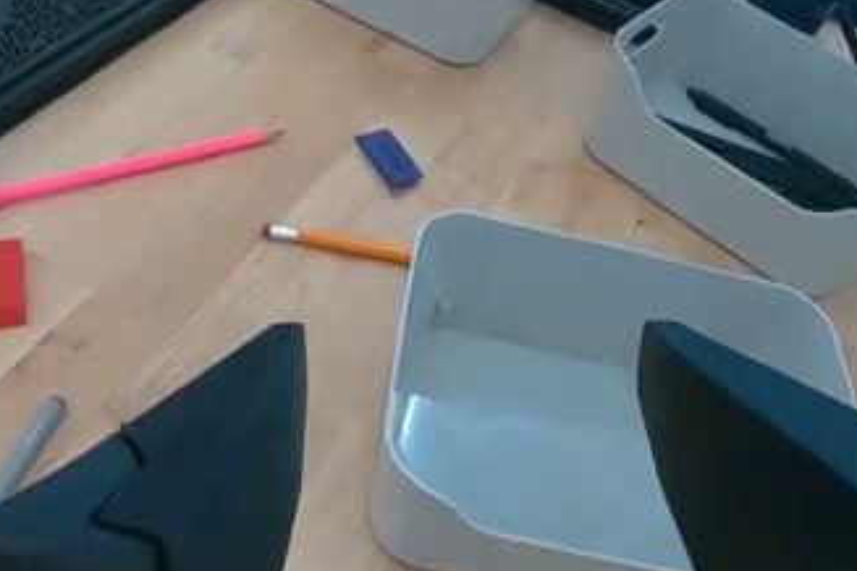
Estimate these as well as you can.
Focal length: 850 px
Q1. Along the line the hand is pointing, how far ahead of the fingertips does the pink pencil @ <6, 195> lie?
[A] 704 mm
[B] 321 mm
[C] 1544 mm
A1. B

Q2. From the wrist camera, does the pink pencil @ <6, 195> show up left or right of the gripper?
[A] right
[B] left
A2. B

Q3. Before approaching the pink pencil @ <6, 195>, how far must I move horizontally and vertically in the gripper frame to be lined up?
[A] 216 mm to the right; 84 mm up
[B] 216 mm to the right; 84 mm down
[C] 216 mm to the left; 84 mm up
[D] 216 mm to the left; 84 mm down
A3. D

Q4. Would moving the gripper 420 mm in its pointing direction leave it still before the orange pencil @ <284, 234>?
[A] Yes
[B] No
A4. B

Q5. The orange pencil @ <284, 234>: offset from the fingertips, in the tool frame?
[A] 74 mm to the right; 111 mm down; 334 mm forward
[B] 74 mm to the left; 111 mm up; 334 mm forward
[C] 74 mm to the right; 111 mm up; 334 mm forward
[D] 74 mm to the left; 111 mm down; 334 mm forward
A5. D

